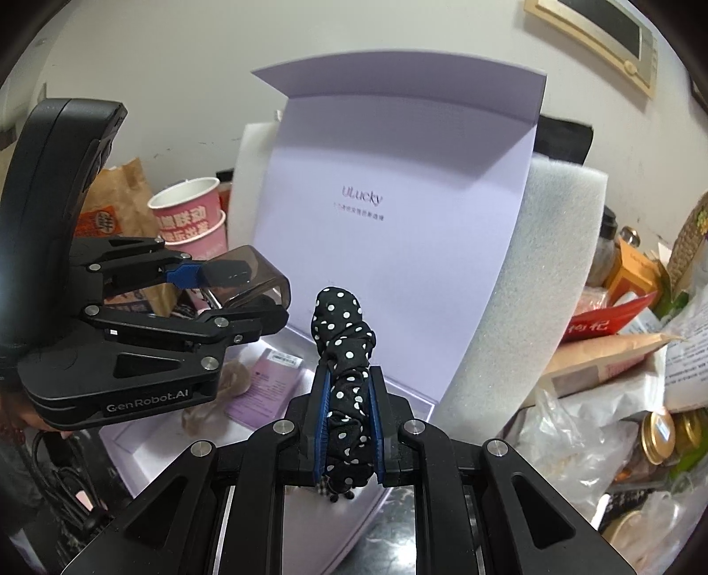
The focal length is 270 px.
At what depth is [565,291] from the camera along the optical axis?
12.9 centimetres

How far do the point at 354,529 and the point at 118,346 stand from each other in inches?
8.41

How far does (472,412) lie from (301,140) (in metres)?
0.278

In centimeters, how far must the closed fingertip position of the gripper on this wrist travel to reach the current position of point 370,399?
3.1

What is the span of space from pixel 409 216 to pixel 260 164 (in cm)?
17.2

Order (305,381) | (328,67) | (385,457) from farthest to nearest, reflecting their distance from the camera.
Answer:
(305,381) → (328,67) → (385,457)

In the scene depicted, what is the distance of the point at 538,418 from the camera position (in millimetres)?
123

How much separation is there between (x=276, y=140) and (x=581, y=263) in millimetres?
275

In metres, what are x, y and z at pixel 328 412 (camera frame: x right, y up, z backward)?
(-0.008, -0.043, -0.101)

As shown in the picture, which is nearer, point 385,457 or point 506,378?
point 385,457

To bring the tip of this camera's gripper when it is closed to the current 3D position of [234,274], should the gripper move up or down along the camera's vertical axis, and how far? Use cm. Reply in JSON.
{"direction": "up", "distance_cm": 5.2}

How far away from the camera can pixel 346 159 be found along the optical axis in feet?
0.653

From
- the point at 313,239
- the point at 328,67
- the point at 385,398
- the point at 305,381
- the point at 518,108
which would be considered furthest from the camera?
the point at 305,381

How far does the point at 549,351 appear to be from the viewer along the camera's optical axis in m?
0.142

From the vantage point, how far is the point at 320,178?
0.214m

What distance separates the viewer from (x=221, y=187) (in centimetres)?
43.7

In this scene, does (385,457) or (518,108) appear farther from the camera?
(518,108)

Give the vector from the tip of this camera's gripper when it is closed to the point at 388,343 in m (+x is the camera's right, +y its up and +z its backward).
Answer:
(0.030, 0.004, -0.084)

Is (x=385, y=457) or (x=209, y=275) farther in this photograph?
(x=209, y=275)

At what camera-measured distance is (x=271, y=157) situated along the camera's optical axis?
0.236 meters

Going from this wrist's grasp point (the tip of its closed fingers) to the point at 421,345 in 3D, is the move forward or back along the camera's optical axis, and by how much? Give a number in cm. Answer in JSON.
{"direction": "forward", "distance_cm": 7.1}

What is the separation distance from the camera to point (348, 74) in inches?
6.02

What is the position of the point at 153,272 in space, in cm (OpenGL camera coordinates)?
(-11.8, 1.8, -13.3)

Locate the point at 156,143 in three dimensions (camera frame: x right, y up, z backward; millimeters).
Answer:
(-510, 421, -495)

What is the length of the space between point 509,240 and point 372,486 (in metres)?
0.224

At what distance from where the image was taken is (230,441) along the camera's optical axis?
224 mm

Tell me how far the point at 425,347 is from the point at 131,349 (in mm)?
185
